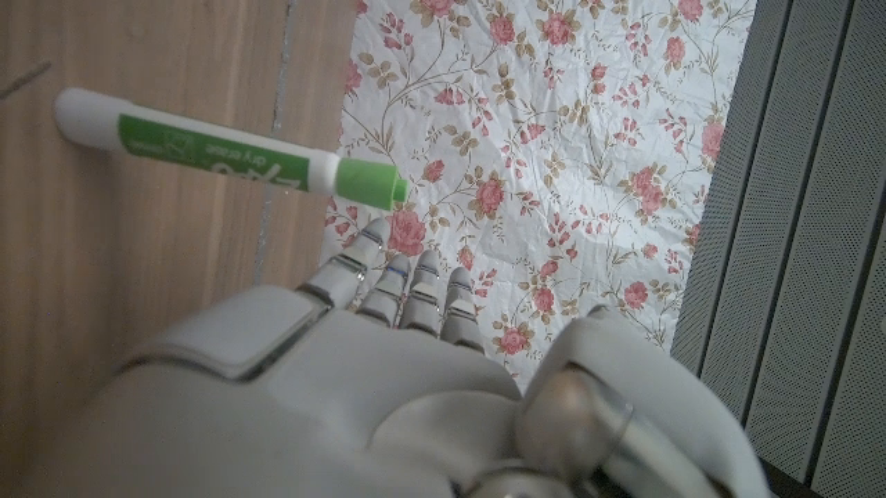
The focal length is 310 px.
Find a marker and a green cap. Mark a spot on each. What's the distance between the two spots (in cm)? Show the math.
Marker: pixel (103, 122), depth ≈ 10.6 cm
Green cap: pixel (370, 184), depth ≈ 12.3 cm
Gap in the image plane ≈ 8.9 cm
Depth gap = 12.3 - 10.6 = 1.7 cm
Distance = √(gap in the image plane² + depth gap²) = √(8.9² + 1.7²) = 9.1 cm
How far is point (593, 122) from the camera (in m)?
0.63
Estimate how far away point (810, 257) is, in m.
1.04
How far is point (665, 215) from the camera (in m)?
0.69
